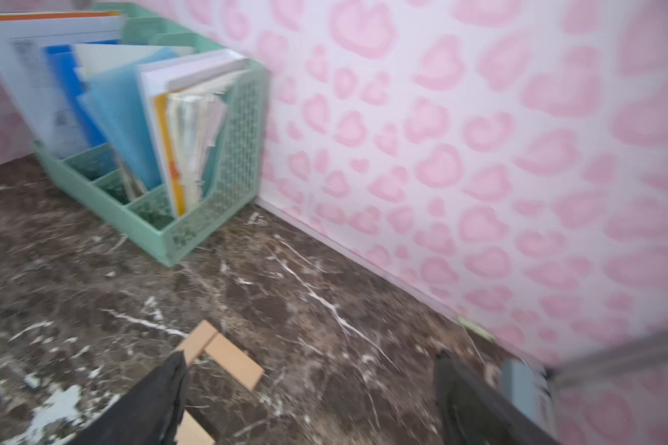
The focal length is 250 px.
the block near [221, 349] distance (gripper tips): 0.335 m
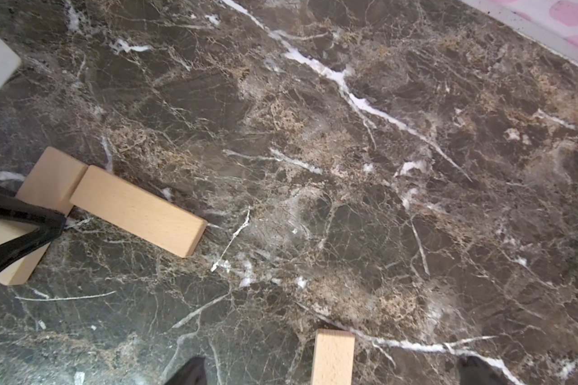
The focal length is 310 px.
the block near [105, 196] distance (gripper tips): 0.214 m
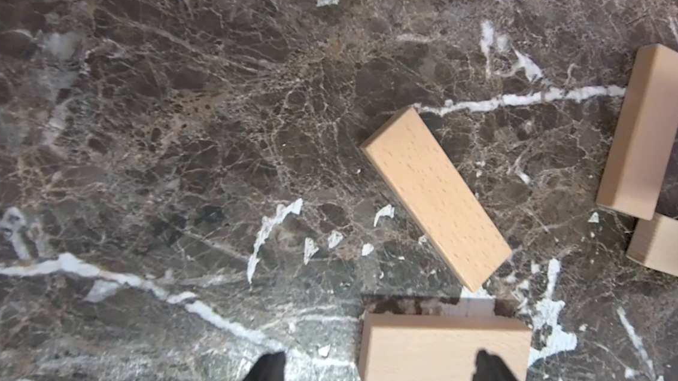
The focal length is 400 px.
the plank near [403, 151] distance (gripper tips): 0.107 m
